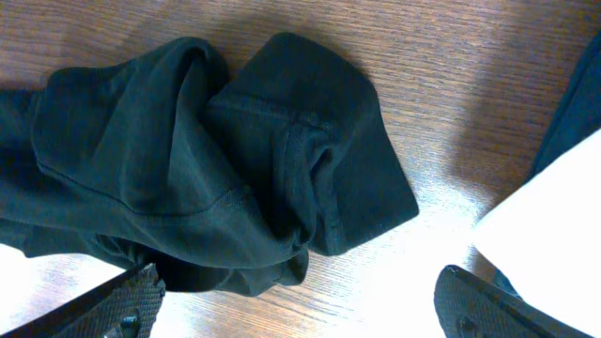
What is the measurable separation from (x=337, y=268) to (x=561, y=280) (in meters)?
0.137

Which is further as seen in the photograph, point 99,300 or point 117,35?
point 117,35

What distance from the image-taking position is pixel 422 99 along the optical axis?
0.192 m

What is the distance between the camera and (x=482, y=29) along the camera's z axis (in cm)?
17.4

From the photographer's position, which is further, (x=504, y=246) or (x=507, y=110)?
(x=507, y=110)

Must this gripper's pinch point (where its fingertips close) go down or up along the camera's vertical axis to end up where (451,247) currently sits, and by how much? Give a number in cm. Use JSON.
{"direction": "down", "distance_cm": 2.2}

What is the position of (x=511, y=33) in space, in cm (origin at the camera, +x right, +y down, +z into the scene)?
(12.2, -7.7, 17.2)

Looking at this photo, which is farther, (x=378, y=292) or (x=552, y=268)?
(x=378, y=292)

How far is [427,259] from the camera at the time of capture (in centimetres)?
22.2

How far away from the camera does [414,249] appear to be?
0.728ft

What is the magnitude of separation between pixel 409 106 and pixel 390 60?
0.032 metres

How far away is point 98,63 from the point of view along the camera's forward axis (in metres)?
0.236

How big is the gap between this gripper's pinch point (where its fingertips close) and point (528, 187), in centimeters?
13.2

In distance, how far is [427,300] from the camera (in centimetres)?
23.2

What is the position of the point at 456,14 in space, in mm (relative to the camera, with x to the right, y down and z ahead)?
(92, -89, 175)

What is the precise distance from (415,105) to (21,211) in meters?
0.299

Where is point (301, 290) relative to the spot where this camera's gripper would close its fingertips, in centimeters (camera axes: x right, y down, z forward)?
(0.4, 6.8, 16.0)

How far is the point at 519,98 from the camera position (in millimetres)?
180

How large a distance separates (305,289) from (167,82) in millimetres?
189

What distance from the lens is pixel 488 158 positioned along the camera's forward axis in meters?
0.193

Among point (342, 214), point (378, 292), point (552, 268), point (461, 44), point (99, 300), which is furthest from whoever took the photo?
point (378, 292)

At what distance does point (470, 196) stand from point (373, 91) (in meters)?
0.096

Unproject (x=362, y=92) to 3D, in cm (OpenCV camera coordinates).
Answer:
(4.0, -4.7, 19.1)

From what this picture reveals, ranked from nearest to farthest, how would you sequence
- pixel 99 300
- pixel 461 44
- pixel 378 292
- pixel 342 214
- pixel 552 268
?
pixel 99 300 < pixel 552 268 < pixel 461 44 < pixel 342 214 < pixel 378 292

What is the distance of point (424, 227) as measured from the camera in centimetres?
21.6

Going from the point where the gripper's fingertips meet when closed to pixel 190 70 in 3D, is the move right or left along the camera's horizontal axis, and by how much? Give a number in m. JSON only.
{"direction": "left", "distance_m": 0.066}

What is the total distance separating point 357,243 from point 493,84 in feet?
0.444
